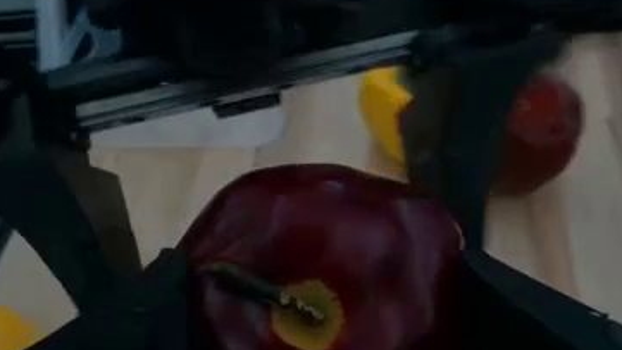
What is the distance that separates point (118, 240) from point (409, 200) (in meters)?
0.084

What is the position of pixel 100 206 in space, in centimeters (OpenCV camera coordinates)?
(-5.5, 0.8, 14.3)

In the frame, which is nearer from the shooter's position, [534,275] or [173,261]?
[173,261]

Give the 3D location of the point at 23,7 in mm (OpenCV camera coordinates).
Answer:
(-345, -201, 648)

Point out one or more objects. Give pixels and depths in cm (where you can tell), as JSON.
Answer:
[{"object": "red fruit", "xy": [541, 131], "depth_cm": 34.7}, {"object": "dark maroon fruit", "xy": [319, 321], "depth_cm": 9.2}, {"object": "yellow pepper", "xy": [386, 106]}]

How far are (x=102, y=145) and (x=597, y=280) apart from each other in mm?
406

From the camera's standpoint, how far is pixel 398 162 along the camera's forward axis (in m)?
0.442

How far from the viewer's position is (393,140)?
41.1cm

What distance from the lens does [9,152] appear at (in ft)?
0.391

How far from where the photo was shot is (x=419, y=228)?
0.100 meters

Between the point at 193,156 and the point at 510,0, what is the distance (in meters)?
0.385

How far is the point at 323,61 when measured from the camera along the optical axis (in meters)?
0.146

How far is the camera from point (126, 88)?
140 mm

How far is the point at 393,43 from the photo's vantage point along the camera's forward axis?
0.486 feet

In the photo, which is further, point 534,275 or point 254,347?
point 534,275

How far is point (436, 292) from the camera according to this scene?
3.74 inches

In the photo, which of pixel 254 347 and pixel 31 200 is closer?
pixel 254 347

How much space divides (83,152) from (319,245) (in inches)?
3.24
